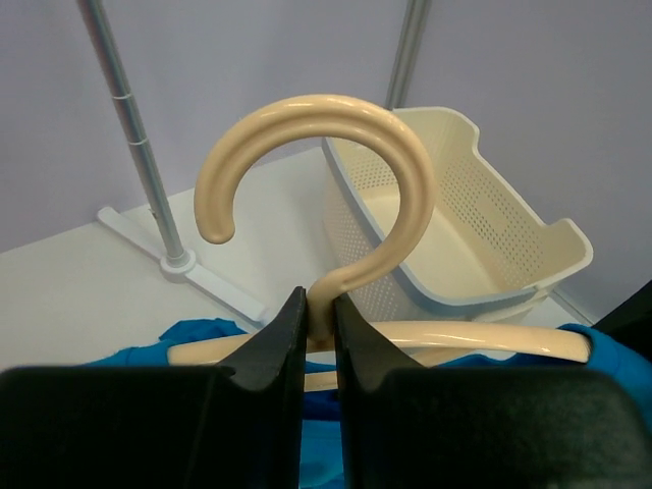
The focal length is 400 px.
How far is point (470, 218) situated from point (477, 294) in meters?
0.139

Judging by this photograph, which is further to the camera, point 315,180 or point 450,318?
point 315,180

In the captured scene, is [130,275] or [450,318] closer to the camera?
[450,318]

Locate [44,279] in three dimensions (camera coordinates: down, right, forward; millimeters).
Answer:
(49, -440, 610)

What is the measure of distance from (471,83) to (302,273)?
486mm

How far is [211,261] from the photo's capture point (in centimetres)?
66.3

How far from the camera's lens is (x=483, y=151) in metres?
0.790

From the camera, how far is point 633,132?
22.46 inches

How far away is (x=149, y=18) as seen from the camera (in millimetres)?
533

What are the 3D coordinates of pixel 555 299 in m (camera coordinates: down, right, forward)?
(0.090, 0.403, 0.696)

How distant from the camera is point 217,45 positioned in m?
0.611

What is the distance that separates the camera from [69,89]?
53.2 cm

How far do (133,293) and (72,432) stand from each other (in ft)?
2.115

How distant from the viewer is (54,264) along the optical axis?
0.629 metres

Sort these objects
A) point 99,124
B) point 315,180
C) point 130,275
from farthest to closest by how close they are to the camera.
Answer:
point 315,180 > point 130,275 > point 99,124

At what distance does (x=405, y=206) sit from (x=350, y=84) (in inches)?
31.20

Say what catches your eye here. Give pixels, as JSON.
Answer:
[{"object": "hanger", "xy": [408, 183]}]

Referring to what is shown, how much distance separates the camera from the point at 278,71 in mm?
707
